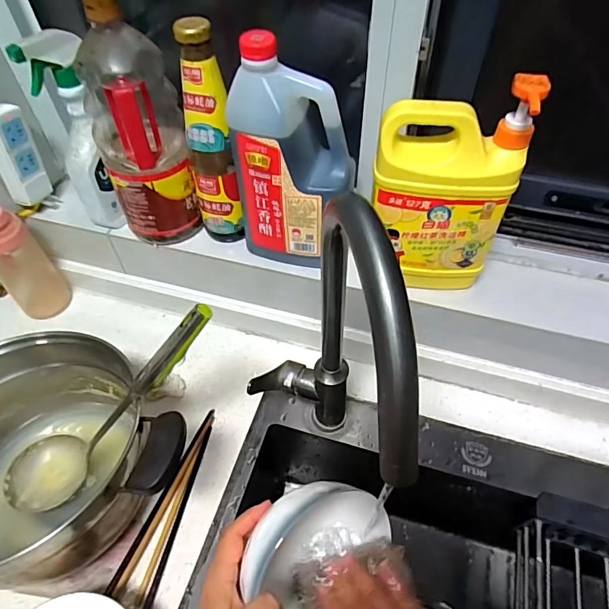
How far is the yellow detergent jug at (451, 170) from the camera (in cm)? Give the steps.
Opposite edges: (518, 74), (446, 289)
Actual size ≈ 24.2 cm
Size in pixels = √((518 - 446)² + (289 - 74)²) = 227 px
Focal length ≈ 440 px
Depth = focal length × actual size / size in pixels = 440 × 24.2 / 227 = 46.9 cm
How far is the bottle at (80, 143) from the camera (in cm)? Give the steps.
Opposite edges: (32, 34), (125, 222)
Actual size ≈ 26.7 cm
Size in pixels = √((125 - 32)² + (222 - 34)²) = 210 px
Depth = focal length × actual size / size in pixels = 440 × 26.7 / 210 = 55.9 cm
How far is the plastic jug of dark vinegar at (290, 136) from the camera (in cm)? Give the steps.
Opposite edges: (269, 31), (307, 266)
Actual size ≈ 27.6 cm
Size in pixels = √((307 - 269)² + (266 - 31)²) = 238 px
Depth = focal length × actual size / size in pixels = 440 × 27.6 / 238 = 51.0 cm
